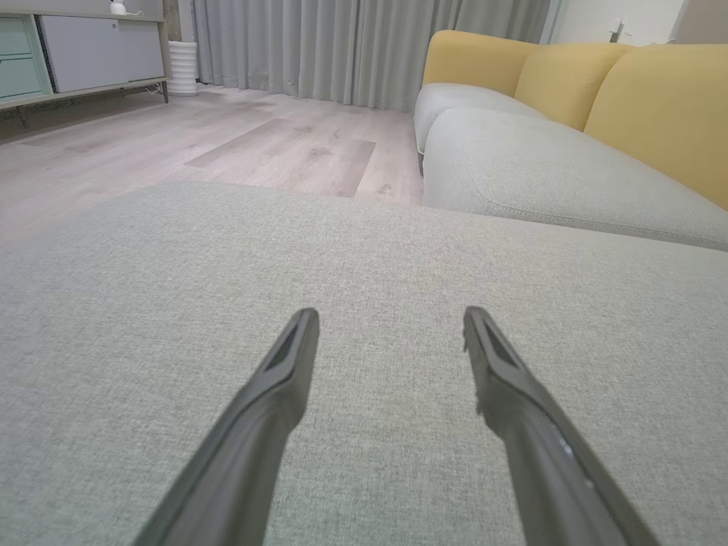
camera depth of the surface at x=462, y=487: 14.8 cm.
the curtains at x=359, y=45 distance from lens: 323.7 cm.
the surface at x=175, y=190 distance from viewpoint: 41.4 cm.
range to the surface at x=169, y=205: 37.2 cm.
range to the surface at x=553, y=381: 19.4 cm.
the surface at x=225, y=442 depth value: 7.0 cm.
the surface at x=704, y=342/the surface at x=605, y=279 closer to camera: The surface at x=704, y=342.
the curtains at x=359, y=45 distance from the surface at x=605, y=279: 354.0 cm.
